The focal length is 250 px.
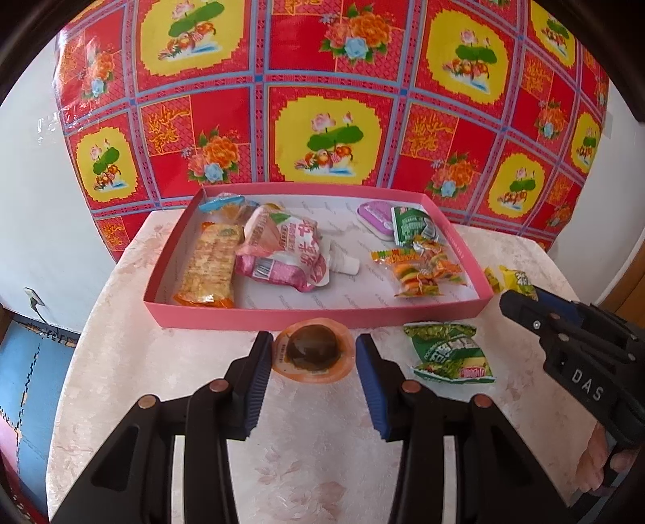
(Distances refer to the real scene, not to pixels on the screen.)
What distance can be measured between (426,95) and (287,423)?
0.319 m

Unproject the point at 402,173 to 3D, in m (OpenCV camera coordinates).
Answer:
(0.108, -0.122, 0.264)

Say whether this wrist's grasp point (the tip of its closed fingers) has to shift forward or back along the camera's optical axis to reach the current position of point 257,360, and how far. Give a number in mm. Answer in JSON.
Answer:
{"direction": "back", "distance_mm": 37}

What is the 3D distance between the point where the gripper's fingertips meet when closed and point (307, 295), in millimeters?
71

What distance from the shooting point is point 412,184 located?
275mm

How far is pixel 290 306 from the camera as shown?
19.1 cm

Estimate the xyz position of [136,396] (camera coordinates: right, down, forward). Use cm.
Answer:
(-12.3, 8.4, 12.4)

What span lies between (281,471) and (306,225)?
18.8 cm

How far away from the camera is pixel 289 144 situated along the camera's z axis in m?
0.238

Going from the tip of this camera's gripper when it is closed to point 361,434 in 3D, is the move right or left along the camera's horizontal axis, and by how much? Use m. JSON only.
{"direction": "right", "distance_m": 0.031}

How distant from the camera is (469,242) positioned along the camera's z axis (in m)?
0.278

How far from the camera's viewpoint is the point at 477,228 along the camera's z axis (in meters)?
0.304

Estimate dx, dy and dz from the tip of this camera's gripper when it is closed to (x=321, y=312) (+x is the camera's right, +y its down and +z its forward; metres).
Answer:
(0.006, -0.011, 0.026)

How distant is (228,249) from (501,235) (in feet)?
1.252

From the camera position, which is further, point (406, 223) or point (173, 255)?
point (406, 223)

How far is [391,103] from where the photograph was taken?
202 millimetres

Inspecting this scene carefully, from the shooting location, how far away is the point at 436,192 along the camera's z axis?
28.2 cm

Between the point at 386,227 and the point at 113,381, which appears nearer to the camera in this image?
the point at 113,381

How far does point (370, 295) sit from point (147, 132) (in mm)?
297

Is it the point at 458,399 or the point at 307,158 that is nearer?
the point at 458,399

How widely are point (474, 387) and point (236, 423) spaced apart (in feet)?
0.574

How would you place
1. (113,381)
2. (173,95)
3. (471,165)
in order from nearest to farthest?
(113,381) → (173,95) → (471,165)

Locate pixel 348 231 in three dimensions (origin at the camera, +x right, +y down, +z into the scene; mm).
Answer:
(38, -46, 260)

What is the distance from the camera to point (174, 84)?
6.56 inches

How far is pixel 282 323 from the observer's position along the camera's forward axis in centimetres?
16.5

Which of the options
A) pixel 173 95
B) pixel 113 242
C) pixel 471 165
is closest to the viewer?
pixel 173 95

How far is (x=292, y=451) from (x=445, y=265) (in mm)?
193
